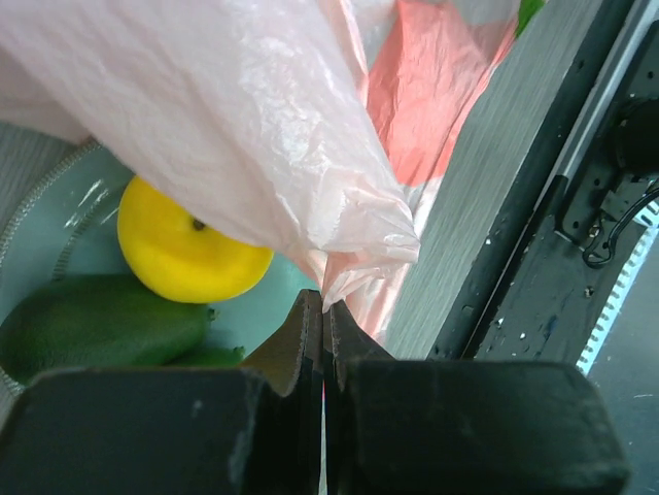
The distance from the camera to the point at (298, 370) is 75 millimetres.
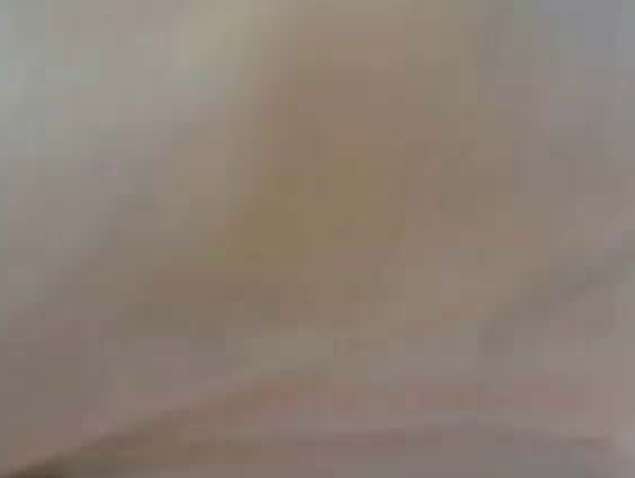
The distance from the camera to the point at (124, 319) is 211 millimetres.
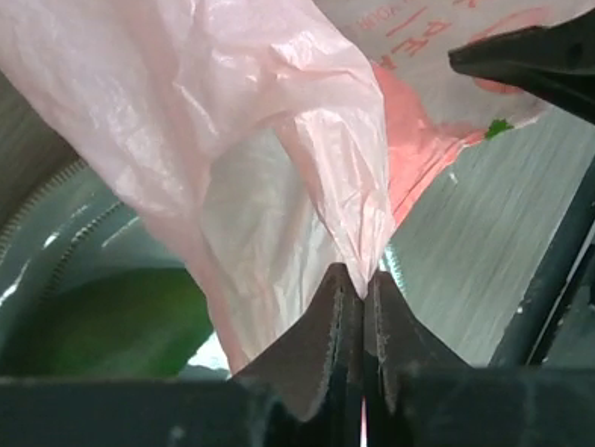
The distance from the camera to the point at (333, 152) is 135 millimetres.
